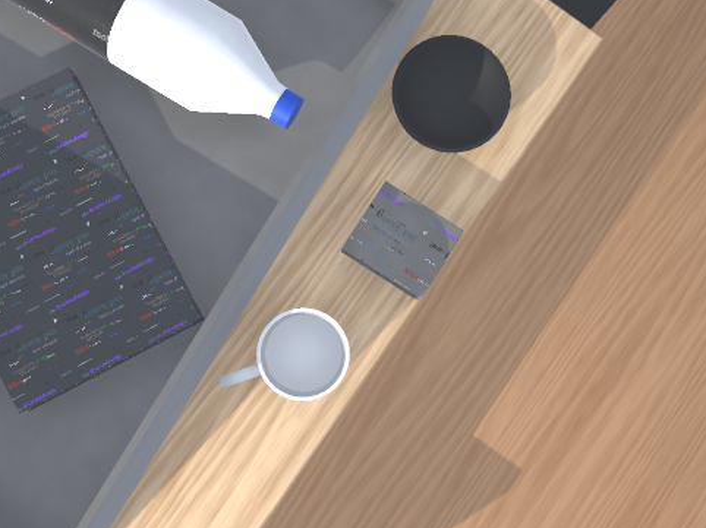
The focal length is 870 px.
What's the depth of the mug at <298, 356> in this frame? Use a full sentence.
The scene depth at the mug at <298, 356> is 76.9 centimetres.
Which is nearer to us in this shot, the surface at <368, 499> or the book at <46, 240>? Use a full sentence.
Of the book at <46, 240> and the surface at <368, 499>, the one nearer the lens is the book at <46, 240>.
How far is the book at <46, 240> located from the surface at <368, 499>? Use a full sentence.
Going straight from the book at <46, 240> to the surface at <368, 499> covers 93.9 centimetres.
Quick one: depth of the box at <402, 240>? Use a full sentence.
The camera sees the box at <402, 240> at a depth of 76.0 centimetres.
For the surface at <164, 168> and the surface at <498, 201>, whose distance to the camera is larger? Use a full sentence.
From the camera's viewpoint, the farther of the surface at <164, 168> and the surface at <498, 201> is the surface at <498, 201>.
